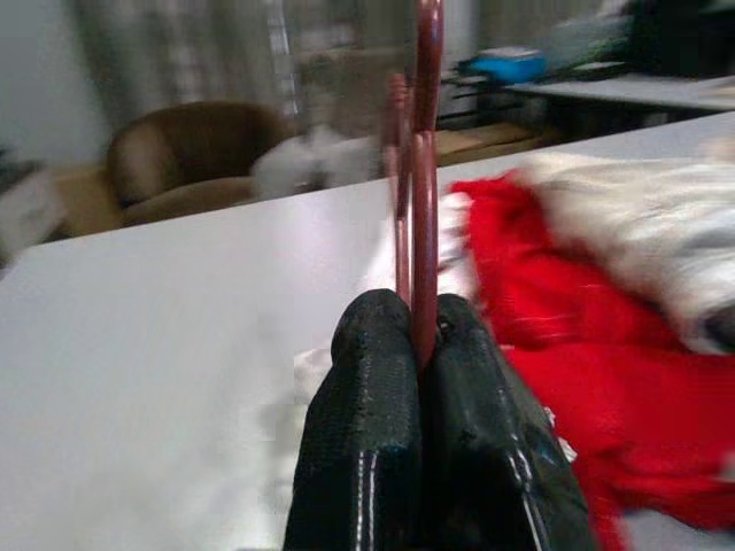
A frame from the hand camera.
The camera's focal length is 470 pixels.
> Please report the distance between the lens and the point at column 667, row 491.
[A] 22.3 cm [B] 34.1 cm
A
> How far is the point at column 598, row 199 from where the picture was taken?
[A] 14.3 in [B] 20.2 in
A
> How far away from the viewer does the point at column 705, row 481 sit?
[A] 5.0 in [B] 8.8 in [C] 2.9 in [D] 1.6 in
B
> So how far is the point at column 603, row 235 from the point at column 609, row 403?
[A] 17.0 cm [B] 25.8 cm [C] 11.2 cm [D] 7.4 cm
A
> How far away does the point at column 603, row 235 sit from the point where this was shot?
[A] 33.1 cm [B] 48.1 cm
A
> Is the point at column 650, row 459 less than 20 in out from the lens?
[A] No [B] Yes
B
